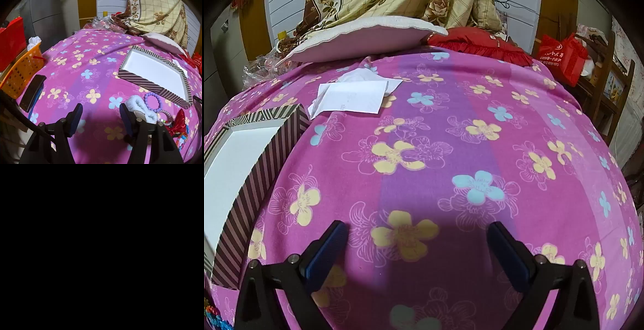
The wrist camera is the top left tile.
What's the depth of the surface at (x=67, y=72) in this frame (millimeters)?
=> roughly 261 millimetres
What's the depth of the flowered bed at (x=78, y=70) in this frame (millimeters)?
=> roughly 266 millimetres
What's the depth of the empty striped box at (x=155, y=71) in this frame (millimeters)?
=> roughly 266 millimetres
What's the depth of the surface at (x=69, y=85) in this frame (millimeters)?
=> roughly 230 millimetres
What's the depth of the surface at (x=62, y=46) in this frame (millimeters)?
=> roughly 432 millimetres
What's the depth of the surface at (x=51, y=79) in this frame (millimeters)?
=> roughly 243 millimetres
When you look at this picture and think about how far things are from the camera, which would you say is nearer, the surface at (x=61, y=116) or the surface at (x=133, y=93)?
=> the surface at (x=61, y=116)
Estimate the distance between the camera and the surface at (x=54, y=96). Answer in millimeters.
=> roughly 205 millimetres
